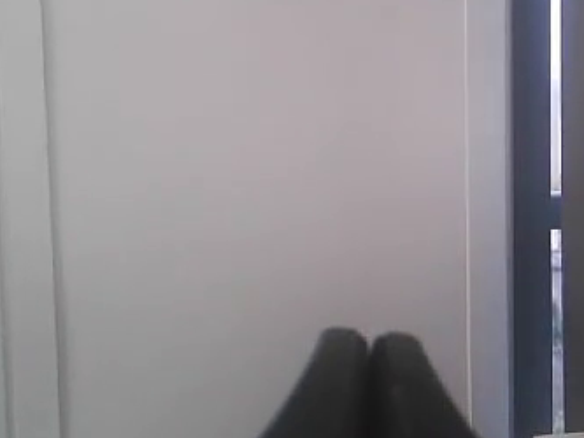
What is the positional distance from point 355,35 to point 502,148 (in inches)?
8.14

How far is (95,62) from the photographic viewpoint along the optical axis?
0.937 metres

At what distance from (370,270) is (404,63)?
23.3 centimetres

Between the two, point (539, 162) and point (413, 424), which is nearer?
point (413, 424)

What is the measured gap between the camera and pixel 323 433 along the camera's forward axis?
86mm

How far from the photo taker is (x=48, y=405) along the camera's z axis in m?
0.973

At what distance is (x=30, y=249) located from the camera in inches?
37.61

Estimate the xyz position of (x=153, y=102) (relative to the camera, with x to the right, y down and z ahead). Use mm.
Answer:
(-148, -126, 942)

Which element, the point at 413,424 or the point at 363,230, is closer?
the point at 413,424

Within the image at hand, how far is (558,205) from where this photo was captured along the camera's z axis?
938mm

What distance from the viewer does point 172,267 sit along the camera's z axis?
0.961 m

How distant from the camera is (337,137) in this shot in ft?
3.115

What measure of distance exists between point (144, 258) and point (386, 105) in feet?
1.021

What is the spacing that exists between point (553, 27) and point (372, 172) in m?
0.254

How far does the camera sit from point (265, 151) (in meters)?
0.950

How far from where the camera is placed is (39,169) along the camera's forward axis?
3.108ft

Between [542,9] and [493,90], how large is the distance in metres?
0.102

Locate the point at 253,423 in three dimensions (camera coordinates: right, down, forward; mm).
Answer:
(-41, 223, 974)

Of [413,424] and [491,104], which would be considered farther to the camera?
[491,104]

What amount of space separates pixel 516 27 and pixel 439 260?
27.1cm

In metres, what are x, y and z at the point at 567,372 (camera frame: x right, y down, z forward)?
(0.308, 0.172, 0.958)
